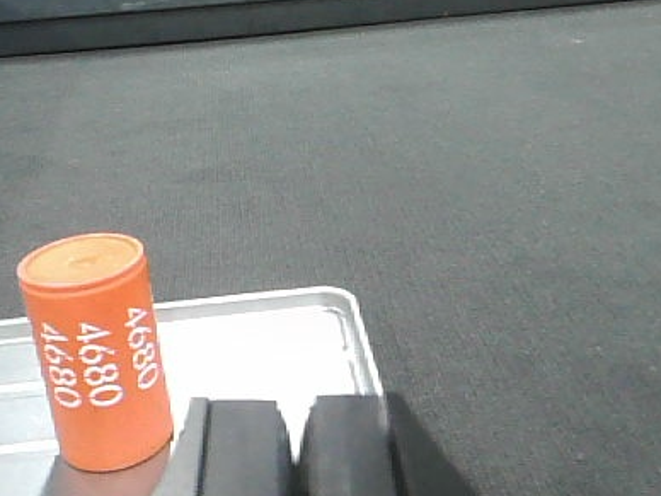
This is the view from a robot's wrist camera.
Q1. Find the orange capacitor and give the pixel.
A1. (96,348)

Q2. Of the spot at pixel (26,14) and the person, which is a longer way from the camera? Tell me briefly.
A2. There isn't a person in this view.

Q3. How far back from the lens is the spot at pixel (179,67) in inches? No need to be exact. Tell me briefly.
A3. The spot at pixel (179,67) sits about 35 inches away.

